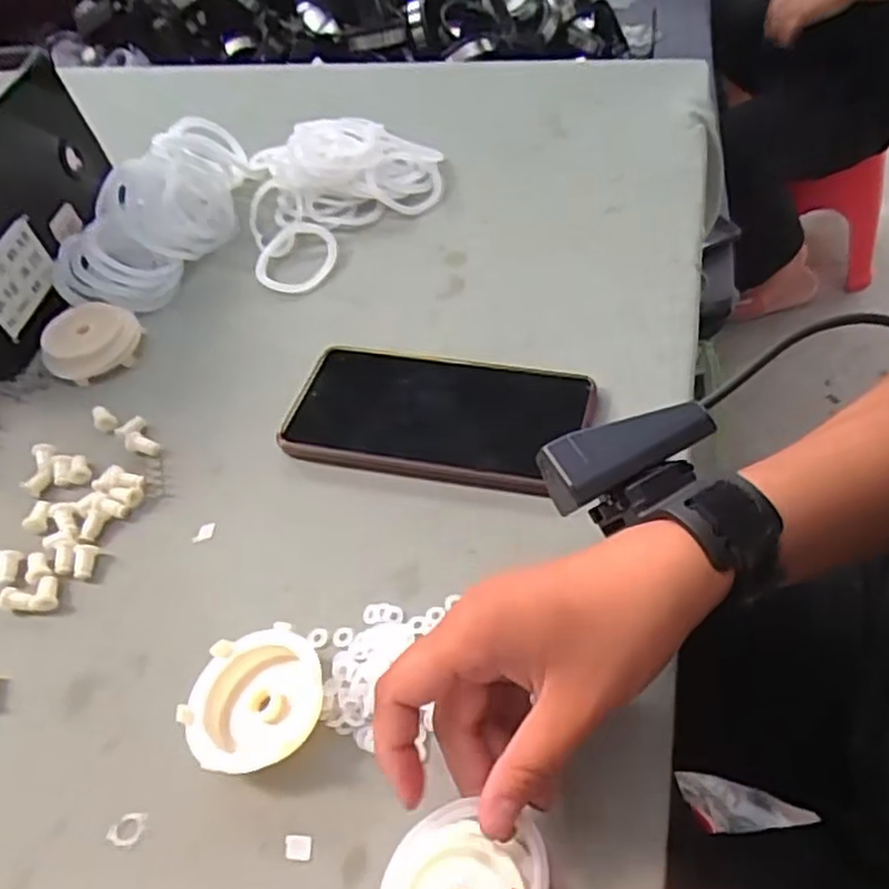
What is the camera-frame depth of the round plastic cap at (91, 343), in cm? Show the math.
Edge pixels: (40, 341), (142, 341)
Real size parallel to the image plane ≈ 6.4 cm
Apparent size = 142 − 40 = 102 px
Focal length ≈ 740 px
Distance from the camera = focal length × real size / apparent size = 740 × 6.4 / 102 = 46.4 cm
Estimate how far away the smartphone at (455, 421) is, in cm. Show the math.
Edge pixels: (303, 387), (583, 427)
Real size parallel to the image plane ≈ 15.9 cm
Apparent size = √((583 − 303)² + (427 − 387)²) = 283 px
Distance from the camera = focal length × real size / apparent size = 740 × 15.9 / 283 = 41.6 cm
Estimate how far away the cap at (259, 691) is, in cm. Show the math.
Edge pixels: (252, 632), (252, 773)
Real size parallel to the image plane ≈ 6.0 cm
Apparent size = 773 − 632 = 141 px
Distance from the camera = focal length × real size / apparent size = 740 × 6.0 / 141 = 31.5 cm
